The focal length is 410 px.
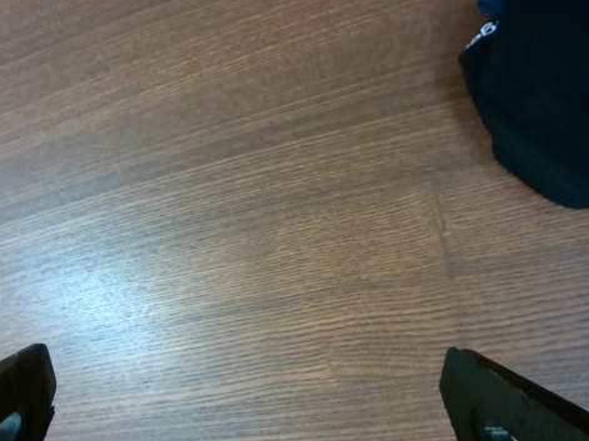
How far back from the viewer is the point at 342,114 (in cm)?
25.6

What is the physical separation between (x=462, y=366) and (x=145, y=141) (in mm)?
248

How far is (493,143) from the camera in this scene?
227 mm

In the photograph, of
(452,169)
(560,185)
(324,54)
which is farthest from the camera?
(324,54)

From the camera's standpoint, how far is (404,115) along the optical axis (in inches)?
9.81

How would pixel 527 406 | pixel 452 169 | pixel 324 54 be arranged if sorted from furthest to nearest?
pixel 324 54 → pixel 452 169 → pixel 527 406

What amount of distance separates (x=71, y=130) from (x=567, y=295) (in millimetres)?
331

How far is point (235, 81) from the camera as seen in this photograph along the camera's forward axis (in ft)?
0.890

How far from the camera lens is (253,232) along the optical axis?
0.254m

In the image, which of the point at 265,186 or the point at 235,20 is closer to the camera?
the point at 265,186

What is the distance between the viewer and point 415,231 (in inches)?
9.37

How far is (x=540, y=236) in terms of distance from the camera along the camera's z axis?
0.227 m

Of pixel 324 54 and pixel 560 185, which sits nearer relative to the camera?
pixel 560 185

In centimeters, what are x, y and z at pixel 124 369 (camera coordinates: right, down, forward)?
(-11.1, 9.7, 25.5)

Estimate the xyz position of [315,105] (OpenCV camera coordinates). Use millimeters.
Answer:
(13, -73, 259)

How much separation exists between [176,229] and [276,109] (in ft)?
0.336

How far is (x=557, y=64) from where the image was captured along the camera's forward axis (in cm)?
21.3

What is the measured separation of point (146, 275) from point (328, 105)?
0.161 meters

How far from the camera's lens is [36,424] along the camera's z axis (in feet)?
0.270

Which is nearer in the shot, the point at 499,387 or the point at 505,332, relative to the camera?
the point at 499,387

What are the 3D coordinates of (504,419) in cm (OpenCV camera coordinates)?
(3.8, 3.6, 7.8)

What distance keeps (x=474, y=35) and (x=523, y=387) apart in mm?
232

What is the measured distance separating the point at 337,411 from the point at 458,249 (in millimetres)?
113
